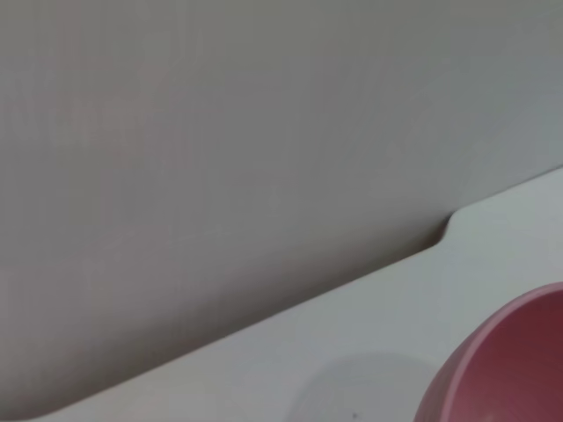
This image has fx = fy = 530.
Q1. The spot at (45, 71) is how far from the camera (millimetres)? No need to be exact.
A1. 195 millimetres

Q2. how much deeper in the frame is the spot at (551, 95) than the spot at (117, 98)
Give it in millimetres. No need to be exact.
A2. 202 millimetres

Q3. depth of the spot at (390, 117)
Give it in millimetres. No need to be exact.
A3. 325 millimetres

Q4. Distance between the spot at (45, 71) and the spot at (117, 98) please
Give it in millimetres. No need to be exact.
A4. 30 millimetres

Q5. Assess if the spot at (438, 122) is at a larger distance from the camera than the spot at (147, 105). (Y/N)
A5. Y

